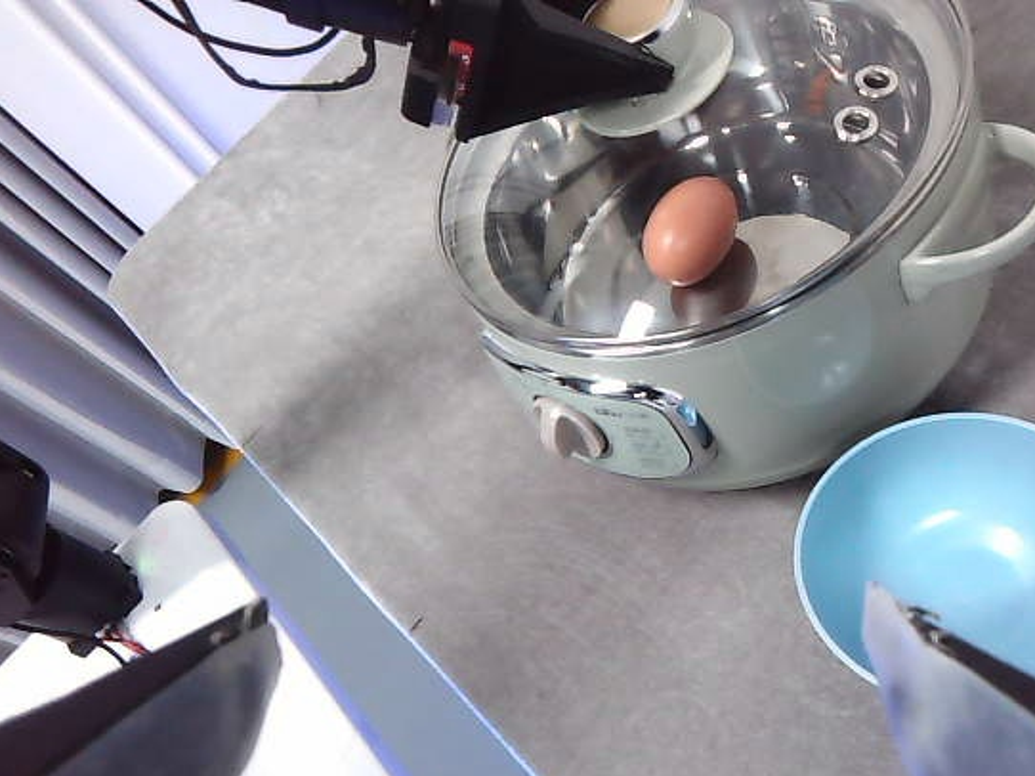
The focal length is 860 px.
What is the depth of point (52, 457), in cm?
150.2
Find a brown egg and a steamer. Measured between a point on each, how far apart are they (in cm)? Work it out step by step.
Brown egg: at (690, 232), depth ≈ 41.9 cm
Steamer: at (755, 375), depth ≈ 33.5 cm
Offset across the image ≈ 7.9 cm
Depth offset = 41.9 - 33.5 = 8.4 cm
Straight-line distance = sqrt(offset across the image^2 + depth offset^2) = sqrt(7.9^2 + 8.4^2) = 11.5 cm
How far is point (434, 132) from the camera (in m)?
0.702
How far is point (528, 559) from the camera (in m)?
0.467
